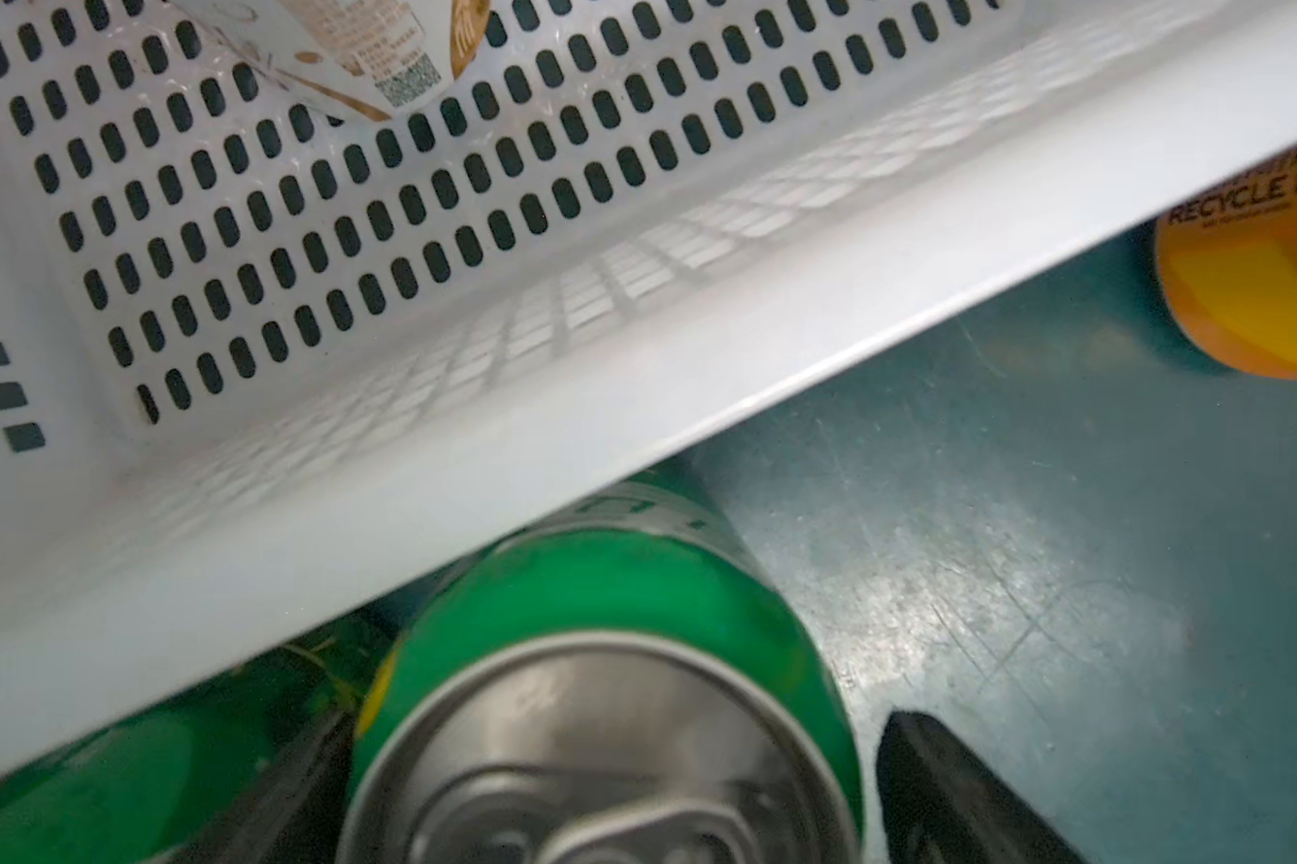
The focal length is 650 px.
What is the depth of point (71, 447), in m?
0.167
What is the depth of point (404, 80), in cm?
15.1
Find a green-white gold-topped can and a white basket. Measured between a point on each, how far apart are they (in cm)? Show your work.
Green-white gold-topped can: at (607, 777), depth ≈ 7.1 cm
White basket: at (153, 356), depth ≈ 17.0 cm
Offset in the image plane ≈ 13.0 cm
Depth offset = 17.0 - 7.1 = 9.9 cm
Distance = √(offset in the image plane² + depth offset²) = √(13.0² + 9.9²) = 16.3 cm
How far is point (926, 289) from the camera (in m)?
0.072
